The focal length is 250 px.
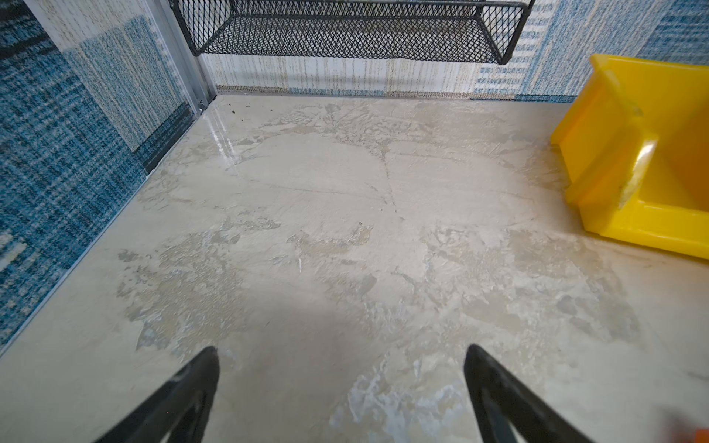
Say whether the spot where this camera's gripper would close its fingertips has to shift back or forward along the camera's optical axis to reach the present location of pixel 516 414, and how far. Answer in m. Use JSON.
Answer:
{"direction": "back", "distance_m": 0.024}

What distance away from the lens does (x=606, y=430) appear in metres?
0.13

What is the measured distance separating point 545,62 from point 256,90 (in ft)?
1.40

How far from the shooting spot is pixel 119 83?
0.30 m

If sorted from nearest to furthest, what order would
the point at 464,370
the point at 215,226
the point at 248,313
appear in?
the point at 464,370, the point at 248,313, the point at 215,226

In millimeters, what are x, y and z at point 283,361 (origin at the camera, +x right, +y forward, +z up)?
(-36, 158, -88)

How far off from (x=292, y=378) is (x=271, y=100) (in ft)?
1.12

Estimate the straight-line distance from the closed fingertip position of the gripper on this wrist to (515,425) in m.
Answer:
0.06

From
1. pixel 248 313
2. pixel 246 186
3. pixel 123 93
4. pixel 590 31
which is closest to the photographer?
pixel 248 313

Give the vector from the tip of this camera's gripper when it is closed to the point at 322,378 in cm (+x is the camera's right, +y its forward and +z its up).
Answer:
(-1.0, 5.7, -4.3)

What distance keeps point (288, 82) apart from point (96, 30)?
0.734 feet

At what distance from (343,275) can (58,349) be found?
19.6cm

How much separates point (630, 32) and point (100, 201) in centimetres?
68.4

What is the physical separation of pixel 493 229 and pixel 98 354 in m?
0.31

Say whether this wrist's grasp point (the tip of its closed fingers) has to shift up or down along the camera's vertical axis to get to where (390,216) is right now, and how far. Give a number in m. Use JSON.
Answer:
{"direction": "up", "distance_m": 0.049}

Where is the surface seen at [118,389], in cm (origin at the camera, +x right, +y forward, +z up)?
(-13.4, 15.1, -10.0)

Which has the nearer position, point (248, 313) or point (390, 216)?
point (248, 313)

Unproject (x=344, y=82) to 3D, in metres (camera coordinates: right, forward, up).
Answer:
(0.007, 0.394, 0.194)

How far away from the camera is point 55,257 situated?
244 mm

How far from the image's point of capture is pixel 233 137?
12.34 inches

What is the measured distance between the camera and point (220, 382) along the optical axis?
152 mm

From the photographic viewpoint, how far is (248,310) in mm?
179

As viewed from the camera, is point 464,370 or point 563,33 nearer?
point 464,370

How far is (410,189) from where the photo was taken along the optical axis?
24.9 cm

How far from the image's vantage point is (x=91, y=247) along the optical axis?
216 mm

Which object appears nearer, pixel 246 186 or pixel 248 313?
pixel 248 313

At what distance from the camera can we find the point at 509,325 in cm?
16.7
